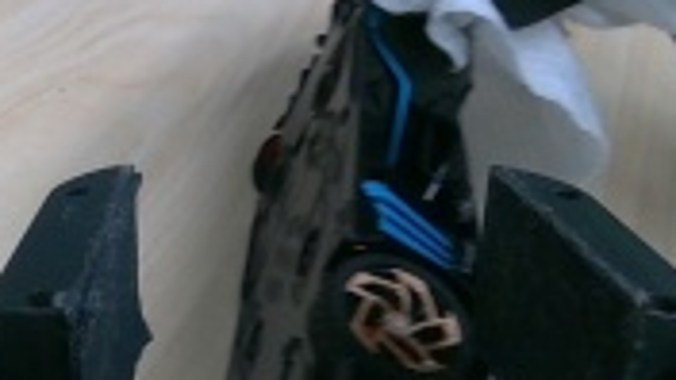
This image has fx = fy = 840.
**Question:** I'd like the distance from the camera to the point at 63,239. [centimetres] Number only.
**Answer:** 8.0

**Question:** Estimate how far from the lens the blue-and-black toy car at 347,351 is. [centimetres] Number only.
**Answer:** 9.0

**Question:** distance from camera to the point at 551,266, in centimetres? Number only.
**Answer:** 8.5

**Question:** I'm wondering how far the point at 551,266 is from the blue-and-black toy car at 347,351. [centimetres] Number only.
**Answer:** 2.3

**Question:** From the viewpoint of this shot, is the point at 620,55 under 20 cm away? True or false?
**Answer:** False.

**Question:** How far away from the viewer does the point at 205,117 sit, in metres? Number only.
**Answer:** 0.223

